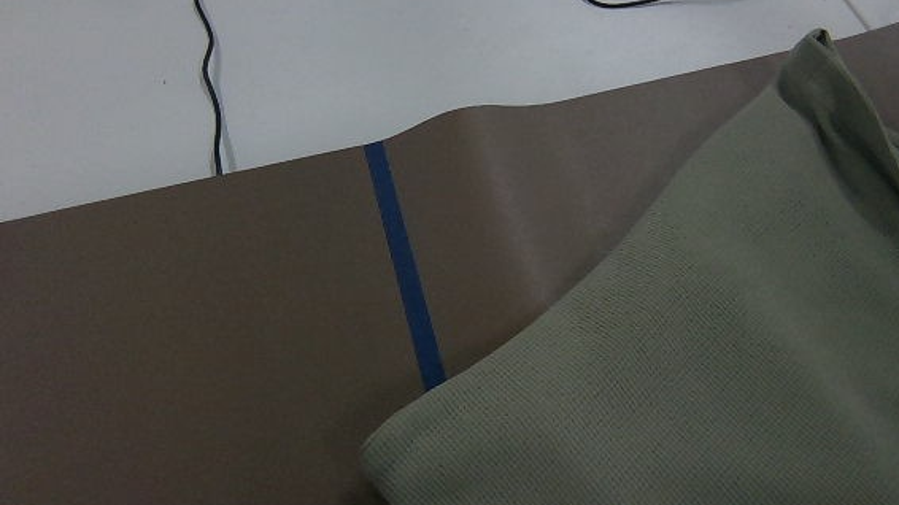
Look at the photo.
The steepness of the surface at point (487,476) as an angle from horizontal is 1 degree.
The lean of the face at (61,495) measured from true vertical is 90 degrees.
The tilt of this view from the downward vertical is 30 degrees.
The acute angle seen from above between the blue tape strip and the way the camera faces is 10 degrees.
